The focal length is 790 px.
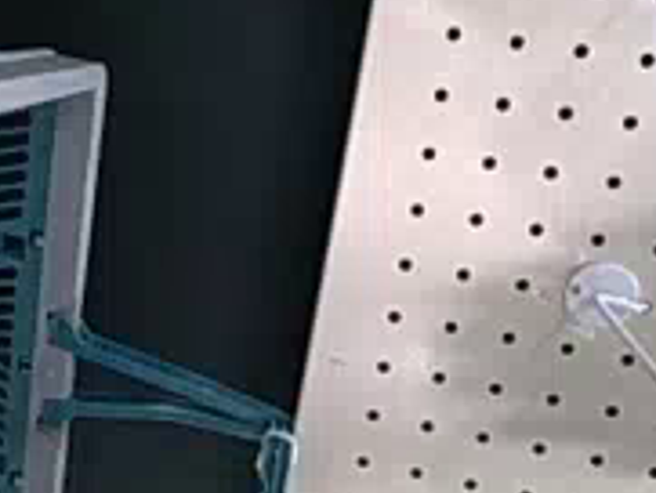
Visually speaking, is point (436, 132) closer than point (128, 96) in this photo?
Yes

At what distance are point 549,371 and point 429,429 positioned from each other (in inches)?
2.70

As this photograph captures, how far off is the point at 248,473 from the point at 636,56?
1.076 ft

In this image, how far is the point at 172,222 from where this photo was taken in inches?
18.14

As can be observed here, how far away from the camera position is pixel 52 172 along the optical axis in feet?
1.114

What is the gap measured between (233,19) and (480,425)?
25.7cm

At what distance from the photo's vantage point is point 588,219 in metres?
0.412

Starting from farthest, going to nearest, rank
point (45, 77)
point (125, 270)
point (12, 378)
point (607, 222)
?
point (125, 270) > point (607, 222) > point (12, 378) > point (45, 77)

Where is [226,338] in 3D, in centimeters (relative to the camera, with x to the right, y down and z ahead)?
(-6.3, 5.6, 47.8)

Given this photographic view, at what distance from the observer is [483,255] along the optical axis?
16.43 inches

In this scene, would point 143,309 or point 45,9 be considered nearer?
point 45,9

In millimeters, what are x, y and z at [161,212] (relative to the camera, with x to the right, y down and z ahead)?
(-100, -21, 460)

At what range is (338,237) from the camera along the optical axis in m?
0.417

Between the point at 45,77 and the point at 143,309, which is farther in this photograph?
the point at 143,309

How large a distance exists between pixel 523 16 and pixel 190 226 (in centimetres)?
21.1

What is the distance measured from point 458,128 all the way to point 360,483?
7.98 inches

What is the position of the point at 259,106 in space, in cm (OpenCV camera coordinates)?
(-4.0, -7.9, 44.0)

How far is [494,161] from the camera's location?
1.341ft

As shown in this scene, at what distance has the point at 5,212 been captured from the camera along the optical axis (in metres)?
0.347

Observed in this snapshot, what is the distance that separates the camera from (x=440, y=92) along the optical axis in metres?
0.401

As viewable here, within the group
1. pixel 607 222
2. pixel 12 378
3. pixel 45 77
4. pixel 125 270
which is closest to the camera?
pixel 45 77

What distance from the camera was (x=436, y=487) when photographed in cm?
45.3

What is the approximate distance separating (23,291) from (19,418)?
68 mm
